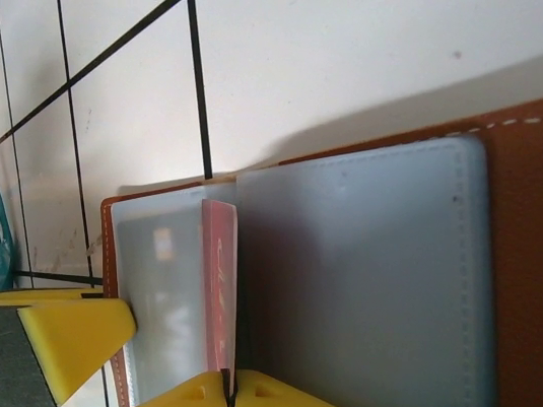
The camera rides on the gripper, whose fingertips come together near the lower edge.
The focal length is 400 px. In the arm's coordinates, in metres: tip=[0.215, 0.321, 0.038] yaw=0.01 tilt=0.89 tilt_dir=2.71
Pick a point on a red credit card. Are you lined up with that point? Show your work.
Red credit card: pixel (220, 284)
Spot straight below the gripper: (278, 374)
Gap right in the picture ~ -0.008 m
Gap up in the picture ~ 0.024 m
Picture right, in the arm's axes = (cos(yaw), sin(yaw)) = (cos(0.01), sin(0.01)) = (1.000, 0.010)
Picture up, in the arm's axes = (-sin(yaw), cos(yaw)) = (-0.010, 1.000)
Move = gap right * picture right + gap up * picture up = -0.008 * (1.000, 0.010) + 0.024 * (-0.010, 1.000) = (-0.008, 0.024) m
Goal = tip + move = (0.215, 0.321) + (-0.008, 0.024) = (0.207, 0.345) m
Length of the move = sqrt((-0.008)**2 + 0.024**2) = 0.025 m
Lined up (within 0.02 m)? 0.025 >= 0.02, so no
